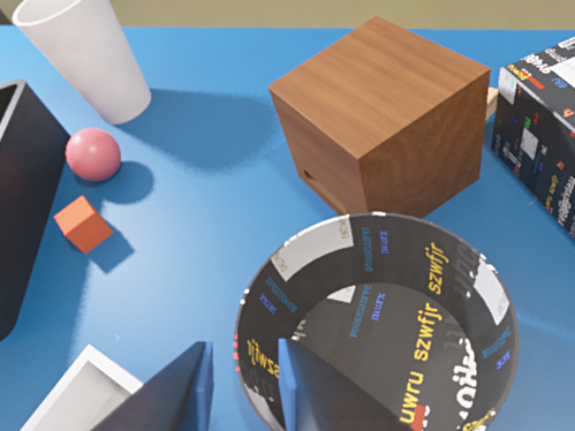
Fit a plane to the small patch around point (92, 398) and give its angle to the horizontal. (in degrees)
90°

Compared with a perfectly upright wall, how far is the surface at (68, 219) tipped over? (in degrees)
90°

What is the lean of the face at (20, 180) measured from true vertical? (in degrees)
0°

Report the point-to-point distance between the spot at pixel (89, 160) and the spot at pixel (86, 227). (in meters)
0.061 m

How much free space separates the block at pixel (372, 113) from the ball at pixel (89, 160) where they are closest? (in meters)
0.154 m

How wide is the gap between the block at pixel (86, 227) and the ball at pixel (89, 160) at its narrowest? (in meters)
0.029 m

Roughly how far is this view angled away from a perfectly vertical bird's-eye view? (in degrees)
41°

